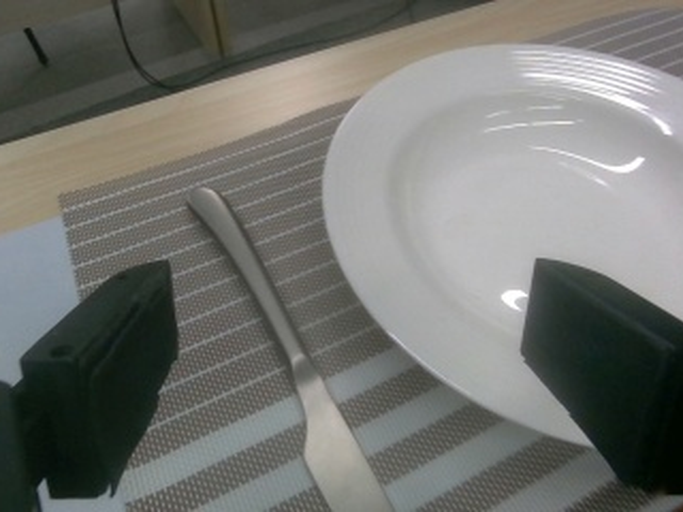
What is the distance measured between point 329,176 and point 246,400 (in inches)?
3.98

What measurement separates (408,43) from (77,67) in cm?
138.1

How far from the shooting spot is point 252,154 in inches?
10.12

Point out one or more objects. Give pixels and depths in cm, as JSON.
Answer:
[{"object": "plate", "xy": [545, 182], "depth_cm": 24.5}, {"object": "fork", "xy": [280, 329], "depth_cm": 19.7}]

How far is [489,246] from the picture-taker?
223mm

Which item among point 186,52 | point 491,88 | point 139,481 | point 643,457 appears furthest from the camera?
point 186,52

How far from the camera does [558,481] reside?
17.4cm

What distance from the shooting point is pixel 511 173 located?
9.74 inches

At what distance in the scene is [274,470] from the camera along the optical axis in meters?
0.17

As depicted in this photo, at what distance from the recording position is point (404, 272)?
7.41 inches

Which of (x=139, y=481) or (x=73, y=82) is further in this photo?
(x=73, y=82)

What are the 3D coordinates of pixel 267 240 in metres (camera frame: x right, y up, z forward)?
(-0.037, 0.008, 0.227)

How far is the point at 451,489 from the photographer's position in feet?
0.56

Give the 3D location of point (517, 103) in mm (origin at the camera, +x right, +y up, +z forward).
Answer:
(93, 81, 253)

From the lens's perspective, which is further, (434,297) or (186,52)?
(186,52)

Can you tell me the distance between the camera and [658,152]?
0.24m

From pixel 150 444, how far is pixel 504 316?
0.15m

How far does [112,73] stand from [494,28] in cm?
132.4
